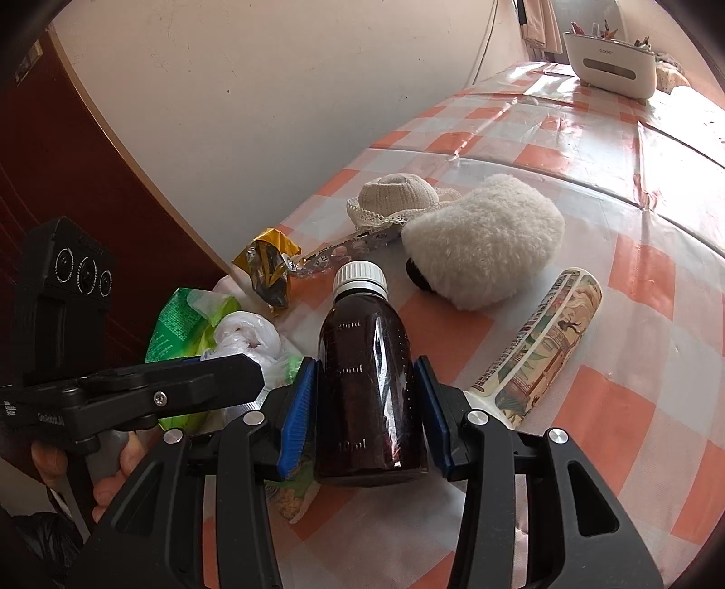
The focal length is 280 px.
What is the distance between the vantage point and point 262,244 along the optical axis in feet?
0.648

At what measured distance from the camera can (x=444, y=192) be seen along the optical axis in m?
0.211

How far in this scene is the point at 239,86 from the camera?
1.109 feet

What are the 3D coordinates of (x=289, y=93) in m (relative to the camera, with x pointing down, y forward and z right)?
(-0.377, 0.398, -0.138)

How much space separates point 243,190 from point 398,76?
0.456 m

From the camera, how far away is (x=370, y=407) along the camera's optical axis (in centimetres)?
9.0

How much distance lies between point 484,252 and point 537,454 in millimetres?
93

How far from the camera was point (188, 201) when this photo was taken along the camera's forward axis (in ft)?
1.270

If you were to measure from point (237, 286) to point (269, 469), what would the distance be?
24.1 cm

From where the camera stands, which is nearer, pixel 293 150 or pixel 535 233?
pixel 535 233

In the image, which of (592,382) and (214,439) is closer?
(214,439)

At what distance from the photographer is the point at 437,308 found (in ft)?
0.547

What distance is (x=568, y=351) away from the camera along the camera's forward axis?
0.347ft

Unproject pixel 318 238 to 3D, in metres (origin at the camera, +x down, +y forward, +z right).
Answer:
(-0.057, 0.262, -0.044)

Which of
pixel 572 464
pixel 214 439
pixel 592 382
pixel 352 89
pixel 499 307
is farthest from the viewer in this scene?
pixel 352 89

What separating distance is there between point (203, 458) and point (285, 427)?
2.8 centimetres

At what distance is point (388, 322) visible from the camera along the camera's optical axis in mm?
115

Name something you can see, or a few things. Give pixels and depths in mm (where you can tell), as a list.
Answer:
- brown medicine bottle (369, 385): 94 mm
- foil blister strip (349, 247): 203 mm
- printed tube (543, 349)
